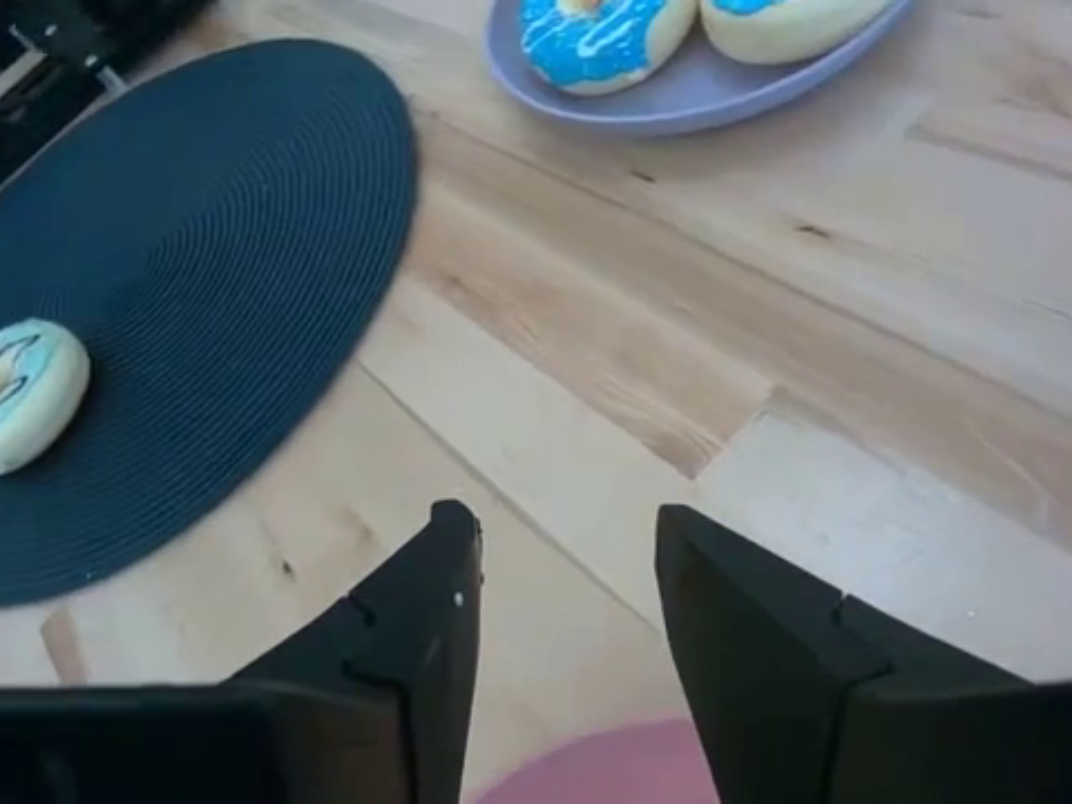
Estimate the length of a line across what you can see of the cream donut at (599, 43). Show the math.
Actual span: about 6.8 cm
Edges: (523, 48), (675, 48)
Span in pixels = 675 - 523 = 152 px
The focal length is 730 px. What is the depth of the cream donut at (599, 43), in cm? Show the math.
Depth = focal length * actual span / span in pixels = 730 * 6.8 / 152 = 32.7 cm
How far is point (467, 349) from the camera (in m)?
0.292
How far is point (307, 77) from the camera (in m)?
0.435
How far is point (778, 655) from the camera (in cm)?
7.0
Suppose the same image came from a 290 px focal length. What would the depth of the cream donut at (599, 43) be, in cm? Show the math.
Depth = focal length * actual span / span in pixels = 290 * 6.8 / 152 = 13.0 cm
